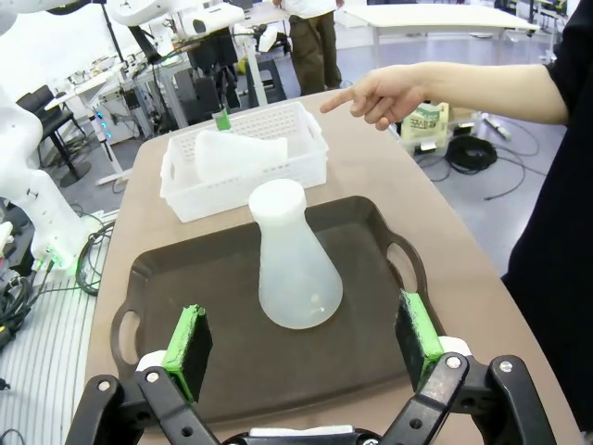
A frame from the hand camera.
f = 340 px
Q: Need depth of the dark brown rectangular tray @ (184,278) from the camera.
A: 48.1 centimetres.
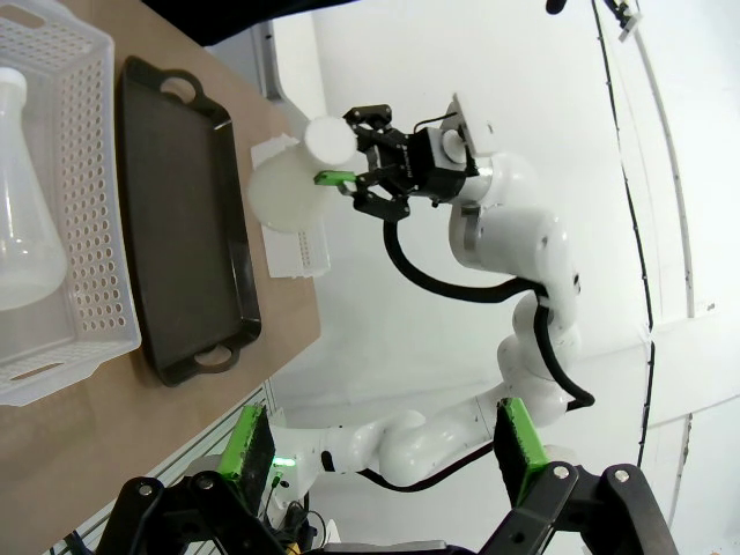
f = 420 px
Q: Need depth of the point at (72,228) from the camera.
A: 30.3 centimetres.
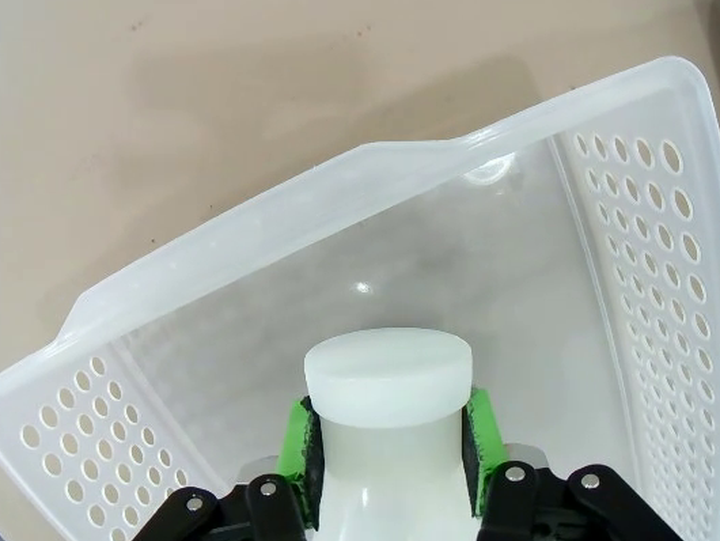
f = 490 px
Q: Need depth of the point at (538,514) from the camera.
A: 9.3 centimetres.
